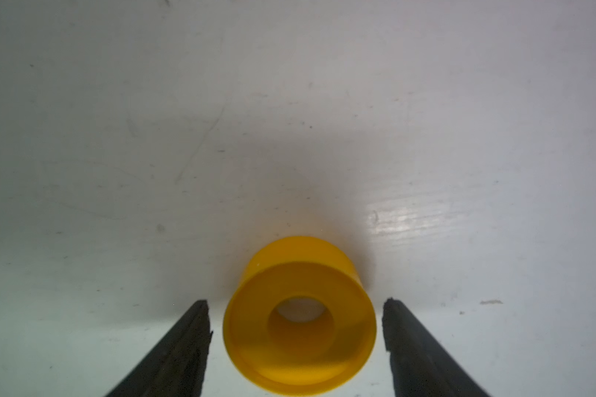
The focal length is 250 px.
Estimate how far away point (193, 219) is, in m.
0.098
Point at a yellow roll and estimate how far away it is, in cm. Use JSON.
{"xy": [295, 357], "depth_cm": 9.6}
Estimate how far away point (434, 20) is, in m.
0.082
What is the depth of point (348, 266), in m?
0.094
